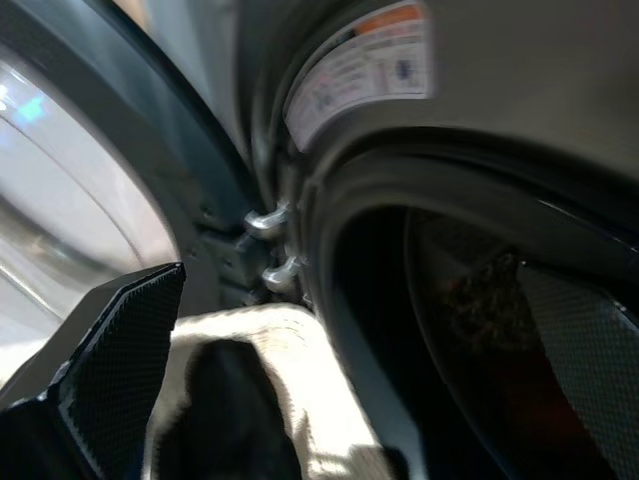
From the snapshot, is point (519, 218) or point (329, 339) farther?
point (329, 339)

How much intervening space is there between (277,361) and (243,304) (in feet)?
0.202

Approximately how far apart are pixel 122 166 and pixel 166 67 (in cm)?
7.5

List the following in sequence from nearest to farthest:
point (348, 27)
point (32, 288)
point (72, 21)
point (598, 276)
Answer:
point (598, 276) → point (348, 27) → point (72, 21) → point (32, 288)

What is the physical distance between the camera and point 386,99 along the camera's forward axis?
0.376 ft

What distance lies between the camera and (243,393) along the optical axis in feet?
1.001

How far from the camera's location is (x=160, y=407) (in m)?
0.325

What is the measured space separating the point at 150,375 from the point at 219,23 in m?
0.187

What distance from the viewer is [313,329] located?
0.346 m

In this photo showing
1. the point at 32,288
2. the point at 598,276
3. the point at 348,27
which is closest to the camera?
the point at 598,276

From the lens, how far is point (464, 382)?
344 mm

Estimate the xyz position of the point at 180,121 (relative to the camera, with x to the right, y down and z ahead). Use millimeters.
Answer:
(-80, -69, 230)

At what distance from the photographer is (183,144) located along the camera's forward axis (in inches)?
9.15

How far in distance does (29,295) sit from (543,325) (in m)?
0.325

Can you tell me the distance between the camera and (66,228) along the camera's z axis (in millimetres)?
293

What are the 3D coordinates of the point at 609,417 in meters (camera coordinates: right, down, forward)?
(0.056, 0.034, 0.074)

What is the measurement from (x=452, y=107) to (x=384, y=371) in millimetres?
275

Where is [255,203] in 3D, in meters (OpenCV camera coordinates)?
(-0.043, -0.025, 0.276)

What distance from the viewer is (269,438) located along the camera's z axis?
0.922ft

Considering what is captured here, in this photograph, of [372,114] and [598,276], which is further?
[372,114]

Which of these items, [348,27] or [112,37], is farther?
[112,37]

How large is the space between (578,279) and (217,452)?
0.272 metres

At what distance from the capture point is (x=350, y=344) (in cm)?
31.6
